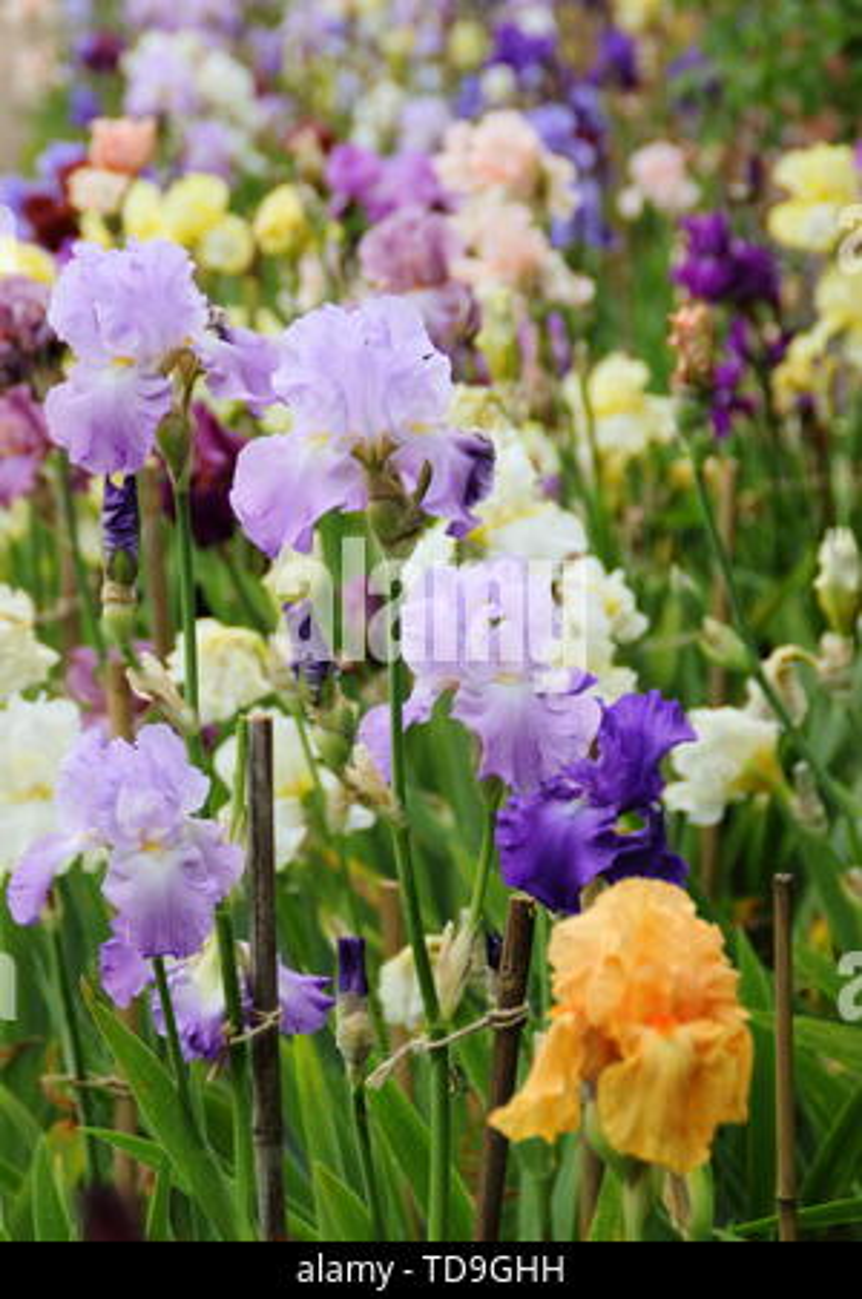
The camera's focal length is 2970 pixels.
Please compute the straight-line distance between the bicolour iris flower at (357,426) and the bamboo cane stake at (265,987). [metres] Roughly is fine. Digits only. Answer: 0.3
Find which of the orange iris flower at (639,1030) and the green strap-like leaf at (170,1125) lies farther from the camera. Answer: green strap-like leaf
